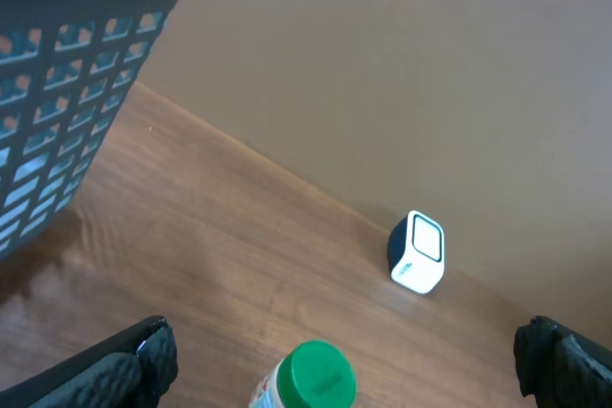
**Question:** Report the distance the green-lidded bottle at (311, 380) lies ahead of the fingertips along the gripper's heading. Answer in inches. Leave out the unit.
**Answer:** 3

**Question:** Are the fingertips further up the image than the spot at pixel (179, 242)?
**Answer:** no

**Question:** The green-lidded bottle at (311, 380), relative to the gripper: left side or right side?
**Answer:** left

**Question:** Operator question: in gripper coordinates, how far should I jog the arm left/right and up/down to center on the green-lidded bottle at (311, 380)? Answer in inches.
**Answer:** left: 1 and down: 4

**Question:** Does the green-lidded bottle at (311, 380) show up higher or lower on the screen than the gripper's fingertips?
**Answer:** lower

